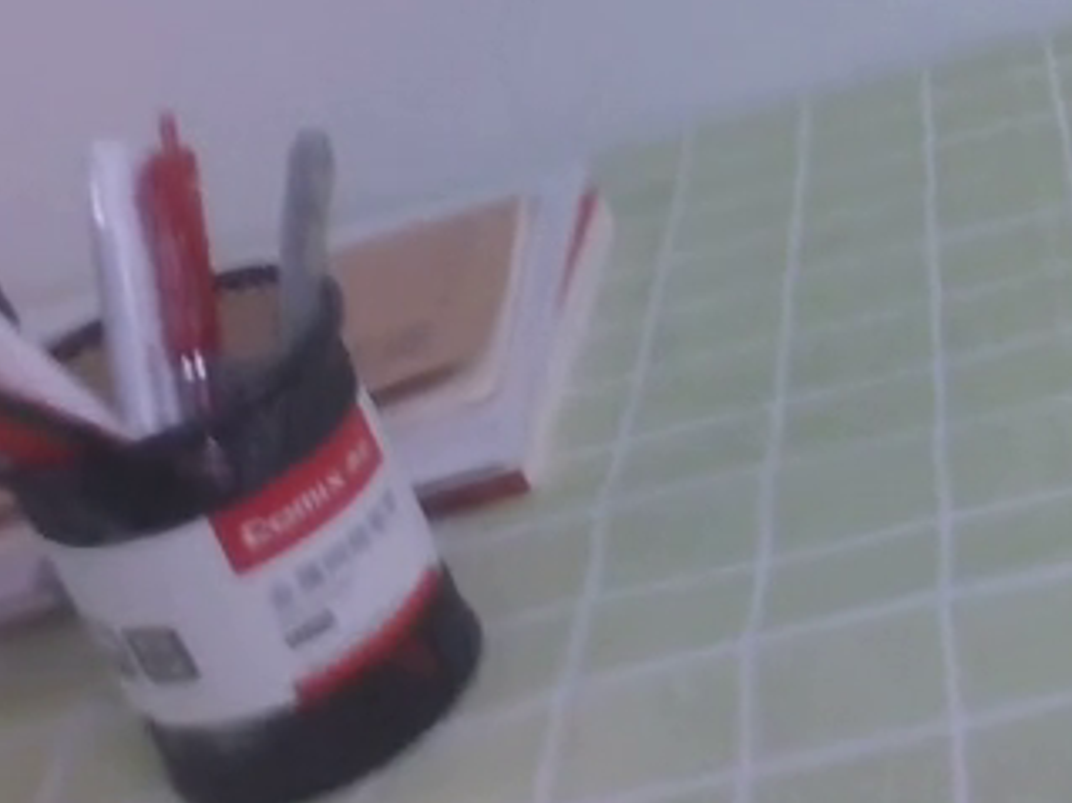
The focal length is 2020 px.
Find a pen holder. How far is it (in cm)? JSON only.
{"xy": [243, 559], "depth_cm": 44.9}
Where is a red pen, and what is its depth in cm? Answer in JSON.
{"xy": [169, 196], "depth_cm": 49.6}
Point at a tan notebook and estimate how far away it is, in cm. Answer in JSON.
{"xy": [431, 283], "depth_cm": 64.9}
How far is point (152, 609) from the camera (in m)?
0.452
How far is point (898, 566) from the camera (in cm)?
47.8
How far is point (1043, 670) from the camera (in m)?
0.428
